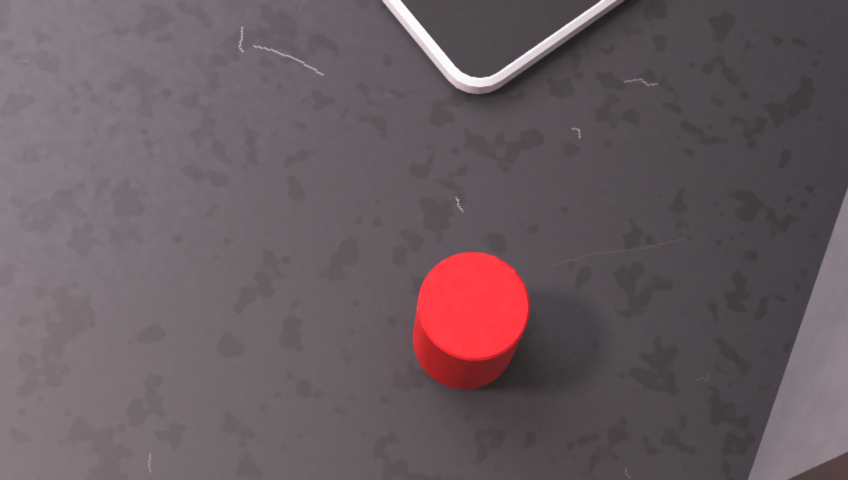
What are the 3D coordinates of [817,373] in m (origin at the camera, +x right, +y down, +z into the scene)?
(0.096, 0.033, 0.336)

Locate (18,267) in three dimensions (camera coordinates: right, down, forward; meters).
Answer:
(-0.110, 0.007, 0.373)

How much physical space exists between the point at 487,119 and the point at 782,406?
0.373 ft

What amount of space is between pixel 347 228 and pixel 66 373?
0.279 ft

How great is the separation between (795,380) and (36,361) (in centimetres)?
20.0

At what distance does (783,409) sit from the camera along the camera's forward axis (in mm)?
357

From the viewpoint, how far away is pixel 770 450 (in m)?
0.353

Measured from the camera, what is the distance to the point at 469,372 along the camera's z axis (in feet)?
1.141

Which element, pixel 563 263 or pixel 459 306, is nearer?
pixel 459 306

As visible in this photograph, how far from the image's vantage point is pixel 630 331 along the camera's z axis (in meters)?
0.376

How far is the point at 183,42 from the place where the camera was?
39.6cm

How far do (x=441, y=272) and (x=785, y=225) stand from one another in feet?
0.357

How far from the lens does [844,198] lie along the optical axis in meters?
0.389

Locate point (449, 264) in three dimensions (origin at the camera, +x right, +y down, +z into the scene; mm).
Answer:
(6, 6, 341)

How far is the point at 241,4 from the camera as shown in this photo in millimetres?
400

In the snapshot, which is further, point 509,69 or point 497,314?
point 509,69

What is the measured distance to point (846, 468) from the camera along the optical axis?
0.967 ft

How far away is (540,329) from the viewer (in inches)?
14.75

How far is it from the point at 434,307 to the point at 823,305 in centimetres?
10.5

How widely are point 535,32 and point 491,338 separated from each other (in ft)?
0.335

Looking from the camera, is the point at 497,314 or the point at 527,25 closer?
the point at 497,314
